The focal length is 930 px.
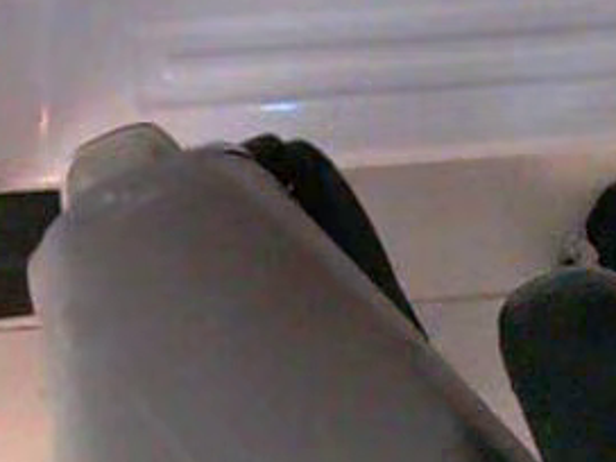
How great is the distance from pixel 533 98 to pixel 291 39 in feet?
0.40

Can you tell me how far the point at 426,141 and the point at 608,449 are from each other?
15.17 inches

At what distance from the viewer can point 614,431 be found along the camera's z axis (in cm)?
8.5

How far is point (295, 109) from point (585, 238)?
0.23m

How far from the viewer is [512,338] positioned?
0.10m

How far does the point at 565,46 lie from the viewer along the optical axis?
47.2cm

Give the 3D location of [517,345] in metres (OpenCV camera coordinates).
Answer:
(0.022, 0.012, 0.103)

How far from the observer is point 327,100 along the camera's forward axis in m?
0.45

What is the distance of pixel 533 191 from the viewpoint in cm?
57.4

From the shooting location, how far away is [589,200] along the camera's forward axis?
584 millimetres

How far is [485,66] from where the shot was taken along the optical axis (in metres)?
0.47

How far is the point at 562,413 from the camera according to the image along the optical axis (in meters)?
0.10

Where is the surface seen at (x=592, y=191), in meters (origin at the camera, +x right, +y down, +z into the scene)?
(0.166, -0.023, 0.583)

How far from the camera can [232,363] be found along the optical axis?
12.8 cm

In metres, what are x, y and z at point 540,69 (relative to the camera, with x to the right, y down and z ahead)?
(0.110, -0.078, 0.471)
